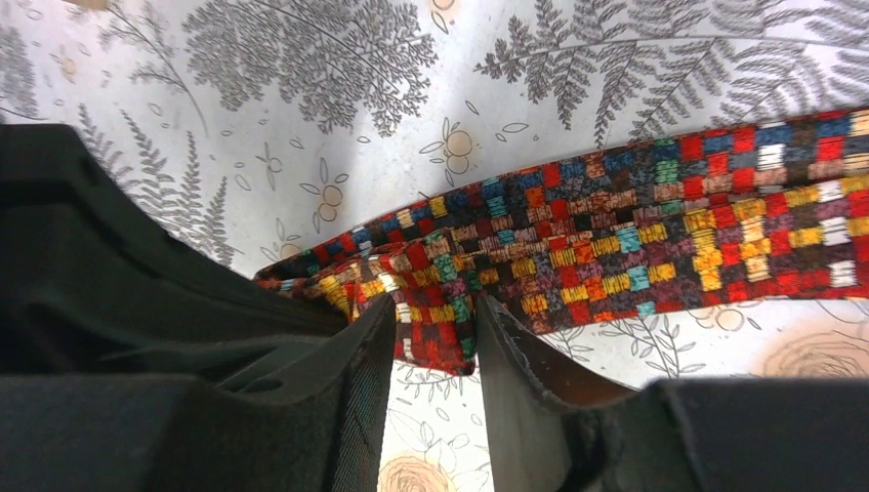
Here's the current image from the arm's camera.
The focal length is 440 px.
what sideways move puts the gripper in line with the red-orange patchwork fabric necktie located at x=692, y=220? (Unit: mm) 83 millimetres to the right
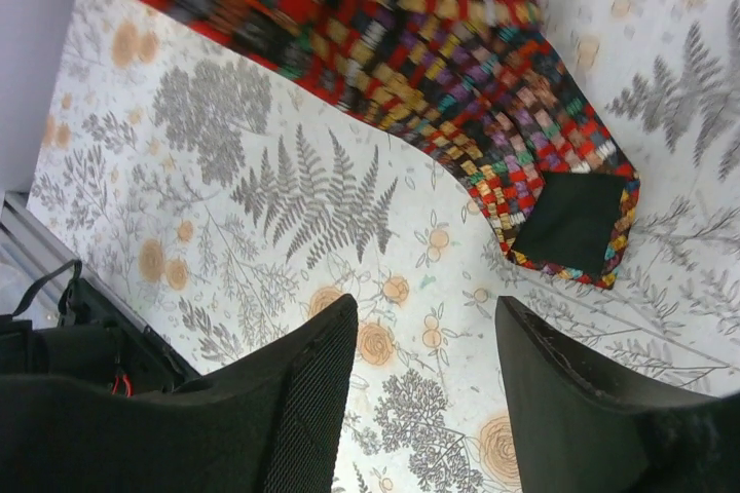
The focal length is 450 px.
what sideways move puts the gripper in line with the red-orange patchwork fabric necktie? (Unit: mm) 22 millimetres to the right
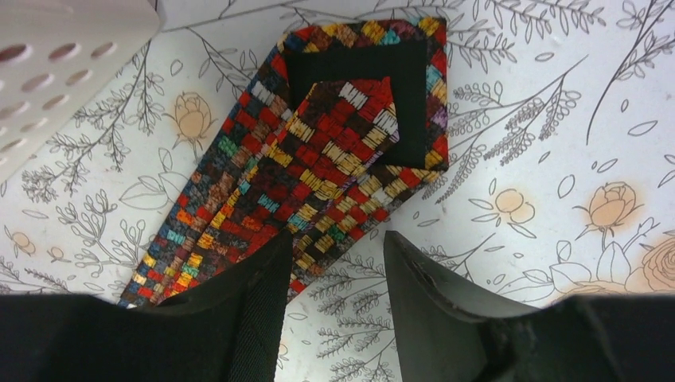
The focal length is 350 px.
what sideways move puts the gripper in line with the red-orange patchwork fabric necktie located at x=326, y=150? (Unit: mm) 5 millimetres to the left
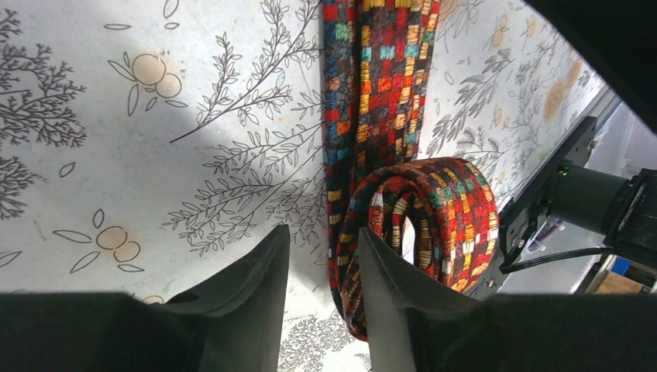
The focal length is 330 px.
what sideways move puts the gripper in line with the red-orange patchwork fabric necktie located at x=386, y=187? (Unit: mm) 30 millimetres to the right
